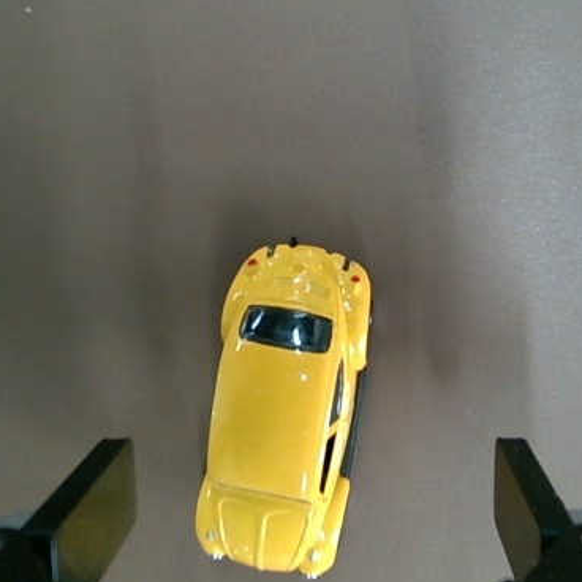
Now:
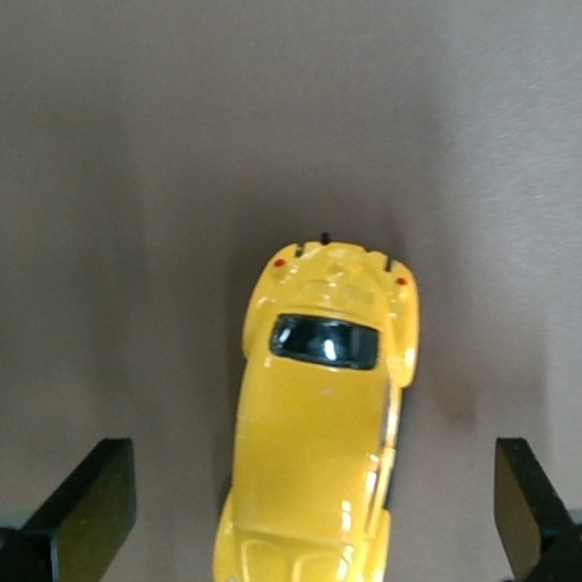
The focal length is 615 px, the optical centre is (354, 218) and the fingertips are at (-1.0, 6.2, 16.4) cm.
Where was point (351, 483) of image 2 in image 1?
[308, 450]
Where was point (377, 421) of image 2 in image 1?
[329, 397]
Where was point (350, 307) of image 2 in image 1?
[309, 300]
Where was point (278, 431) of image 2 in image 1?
[247, 405]
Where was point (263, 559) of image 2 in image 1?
[235, 514]
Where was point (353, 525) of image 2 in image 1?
[310, 486]
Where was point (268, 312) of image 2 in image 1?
[240, 304]
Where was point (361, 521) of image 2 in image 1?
[316, 483]
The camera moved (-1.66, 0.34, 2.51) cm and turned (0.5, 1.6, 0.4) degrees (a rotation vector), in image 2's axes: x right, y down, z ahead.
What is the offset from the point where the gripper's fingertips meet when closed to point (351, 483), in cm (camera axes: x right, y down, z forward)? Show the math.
Match in image 1: (308, 450)
Lens distortion: small
Corrected for the turn = (308, 450) rotated by (-0.5, -1.6, -0.4) degrees = (292, 457)
Shift in x = 292 - 351 = -59 px
Pixels from centre = 292 - 354 = -62 px
Depth = (focal length * move right - pixels from centre * move ahead) / shift = (615 * (-1.66) - (-62) * 2.51) / (-59) = (-1020.9 - (-155.62)) / (-59) = -865.28 / (-59) = 14.7 cm
Right of the camera = (x - centre x) * depth / focal length = (351 - 354) * 14.7 / 615 = -0.1 cm
Down from the camera = (y - centre y) * depth / focal length = (483 - 218) * 14.7 / 615 = 6.3 cm
From the fingertips = (right, down, depth) - fingertips = (-0.1, 6.3, 14.7) - (-1.0, 6.2, 16.4) = (0.9, 0.1, -1.7) cm
Is that point where the fingertips would close? yes
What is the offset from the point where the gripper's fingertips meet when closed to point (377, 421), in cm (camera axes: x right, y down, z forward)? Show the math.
Match in image 1: (329, 397)
Lens distortion: small
Corrected for the turn = (329, 397) rotated by (-0.5, -1.6, -0.4) degrees = (313, 403)
Shift in x = 313 - 377 = -64 px
Pixels from centre = 313 - 354 = -41 px
Depth = (focal length * move right - pixels from centre * move ahead) / shift = (615 * (-1.66) - (-41) * 2.51) / (-64) = (-1020.9 - (-102.91)) / (-64) = -917.99 / (-64) = 14.3 cm
Right of the camera = (x - centre x) * depth / focal length = (377 - 354) * 14.3 / 615 = 0.5 cm
Down from the camera = (y - centre y) * depth / focal length = (421 - 218) * 14.3 / 615 = 4.7 cm
From the fingertips = (right, down, depth) - fingertips = (0.5, 4.7, 14.3) - (-1.0, 6.2, 16.4) = (1.5, -1.5, -2.1) cm
Is that point where the fingertips would close? maybe
